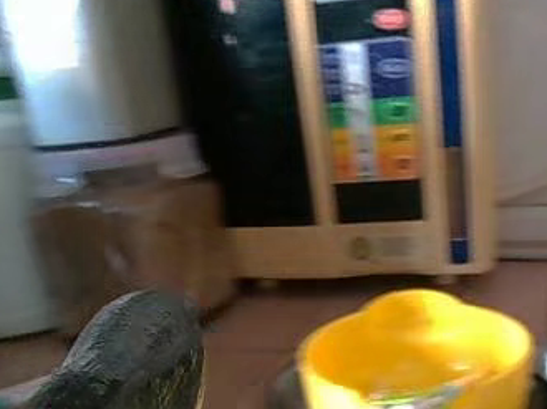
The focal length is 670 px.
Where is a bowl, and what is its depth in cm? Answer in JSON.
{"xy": [415, 348], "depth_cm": 37.3}
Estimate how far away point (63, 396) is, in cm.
7.0
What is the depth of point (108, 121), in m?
0.456
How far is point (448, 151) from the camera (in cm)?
49.1
